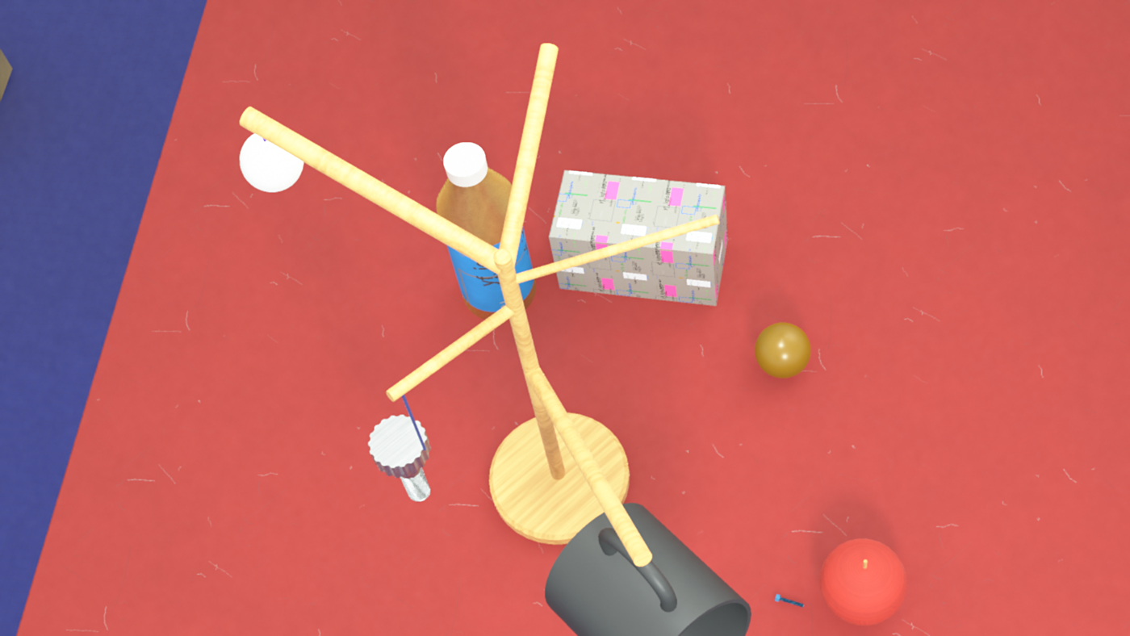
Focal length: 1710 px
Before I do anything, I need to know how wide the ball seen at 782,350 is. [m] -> 0.04 m
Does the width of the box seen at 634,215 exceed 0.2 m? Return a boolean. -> False
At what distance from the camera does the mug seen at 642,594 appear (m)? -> 1.04 m
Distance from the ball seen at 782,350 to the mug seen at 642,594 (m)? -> 0.31 m
